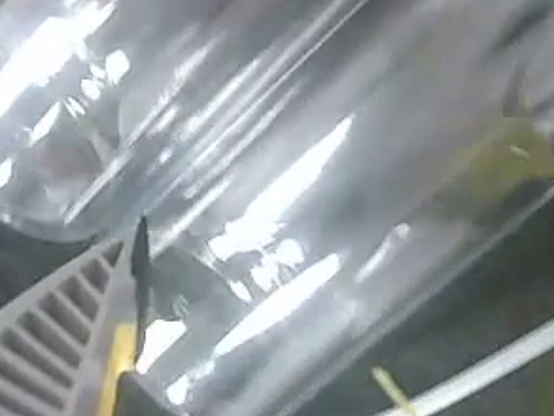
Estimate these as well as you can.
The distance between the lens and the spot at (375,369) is 170 millimetres.
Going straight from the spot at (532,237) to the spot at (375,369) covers 39 millimetres.
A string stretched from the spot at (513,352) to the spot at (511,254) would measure 19 millimetres.
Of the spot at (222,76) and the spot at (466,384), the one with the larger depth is the spot at (466,384).
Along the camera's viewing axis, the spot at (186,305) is 148 millimetres out.
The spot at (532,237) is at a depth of 157 millimetres.
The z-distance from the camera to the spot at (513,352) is 164 millimetres.
